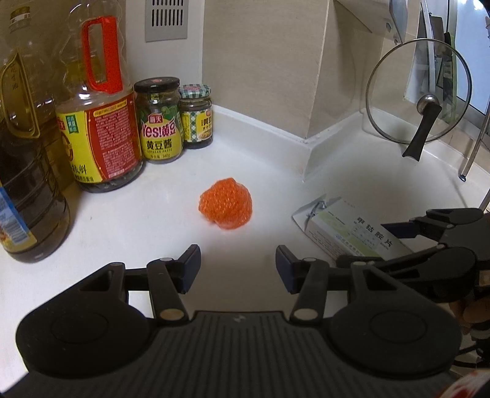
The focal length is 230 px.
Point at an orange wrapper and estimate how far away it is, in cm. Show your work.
Position in the image: (225, 203)
Edges: (210, 187), (246, 223)
Size in the image = √((246 − 210)² + (223 − 187)²) = 51 px
Physical size ≈ 5.4 cm
Distance = focal length × physical size / size in the image = 230 × 5.4 / 51 = 24.4 cm
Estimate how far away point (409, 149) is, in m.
0.44
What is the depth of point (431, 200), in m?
0.32
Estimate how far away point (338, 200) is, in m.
0.26
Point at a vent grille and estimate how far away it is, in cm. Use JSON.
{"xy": [165, 21], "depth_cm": 27.2}
